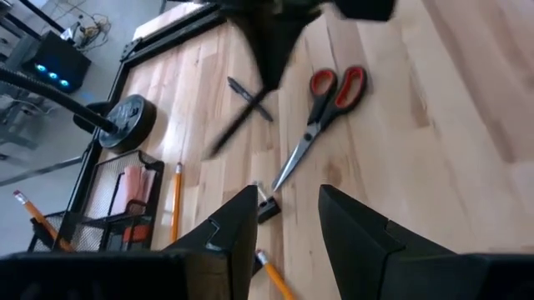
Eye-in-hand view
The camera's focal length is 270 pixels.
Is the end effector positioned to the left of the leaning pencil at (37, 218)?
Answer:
nope
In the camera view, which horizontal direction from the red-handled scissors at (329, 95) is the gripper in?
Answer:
left
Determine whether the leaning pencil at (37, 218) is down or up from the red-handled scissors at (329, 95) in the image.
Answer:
down
